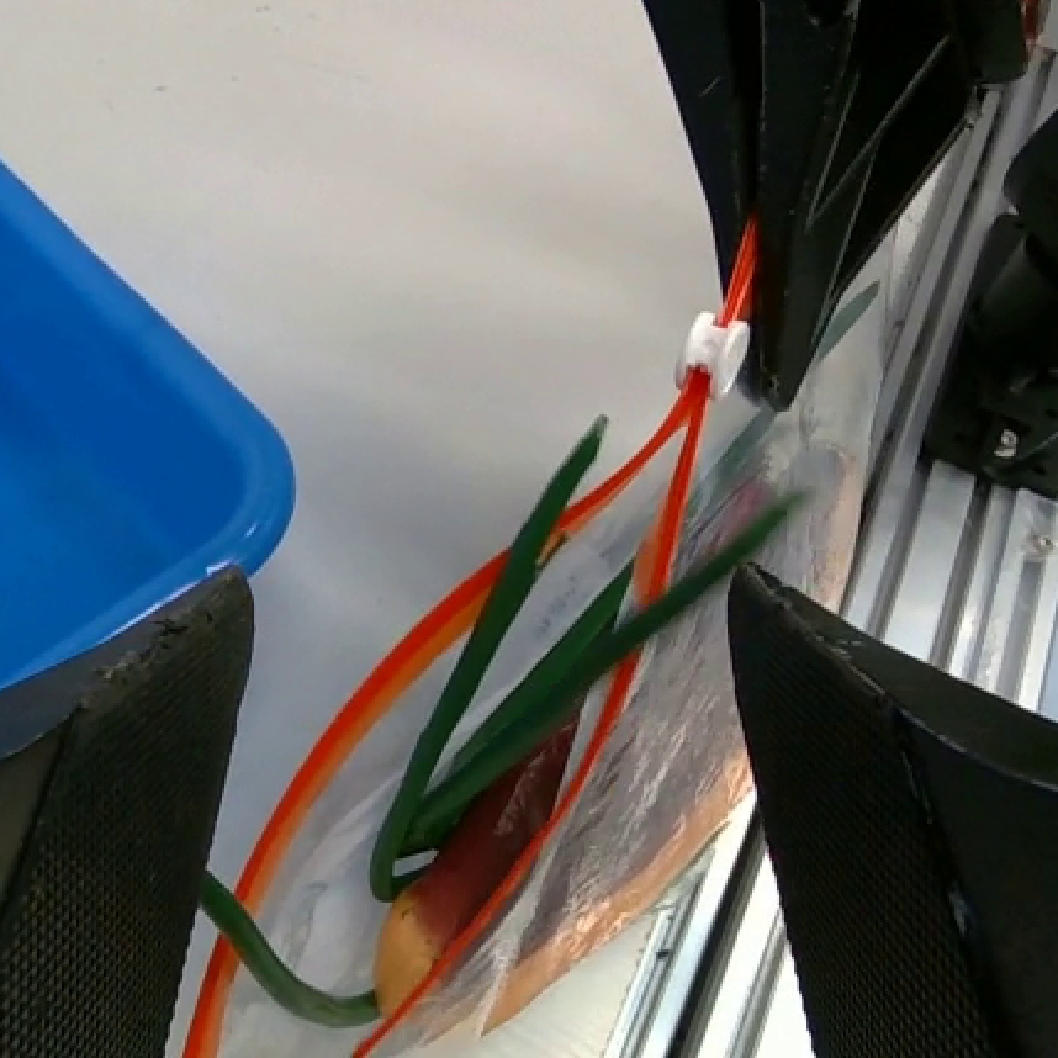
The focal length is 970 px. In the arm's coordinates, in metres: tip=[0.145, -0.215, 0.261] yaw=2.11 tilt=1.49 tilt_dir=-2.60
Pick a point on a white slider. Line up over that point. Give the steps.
White slider: at (706, 344)
Going straight down, the gripper lands at: (464, 907)
Gap right in the image ≈ 0.041 m
Gap up in the image ≈ 0.051 m
Image right, in the arm's axes = (cos(yaw), sin(yaw)) = (cos(2.11), sin(2.11)) = (-0.513, 0.858)
Image up, in the arm's axes = (-sin(yaw), cos(yaw)) = (-0.858, -0.513)
Move = gap right × image right + gap up × image up = 0.041 × (-0.513, 0.858) + 0.051 × (-0.858, -0.513) = (-0.065, 0.009) m
Goal = tip + move = (0.145, -0.215) + (-0.065, 0.009) = (0.080, -0.206) m
Distance to move = √((-0.065)² + 0.009²) = 0.066 m
Lined up before the move (within 0.02 m)? 0.066 ≥ 0.02, so no
